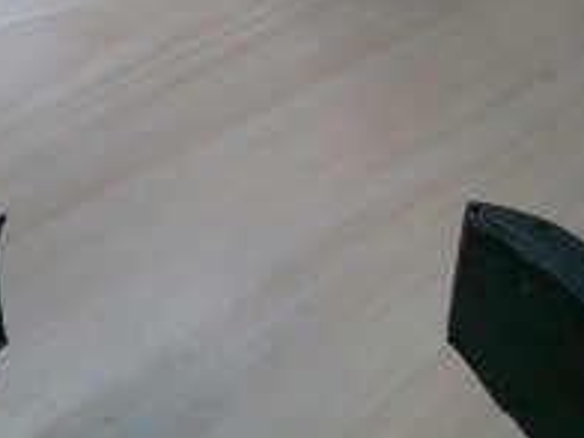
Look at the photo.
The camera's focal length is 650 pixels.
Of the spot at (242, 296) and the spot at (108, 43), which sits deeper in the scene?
The spot at (108, 43), I'd say.
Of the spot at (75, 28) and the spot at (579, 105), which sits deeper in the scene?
The spot at (579, 105), I'd say.
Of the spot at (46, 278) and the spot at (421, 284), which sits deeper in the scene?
The spot at (421, 284), I'd say.
